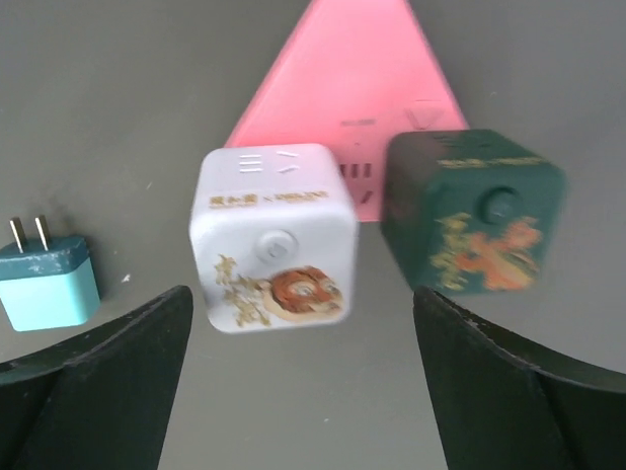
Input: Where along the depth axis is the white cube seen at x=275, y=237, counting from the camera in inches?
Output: 5.2 in
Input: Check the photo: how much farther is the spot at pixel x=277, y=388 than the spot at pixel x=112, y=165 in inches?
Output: 2.2 in
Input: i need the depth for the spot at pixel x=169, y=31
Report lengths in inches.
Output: 7.7 in
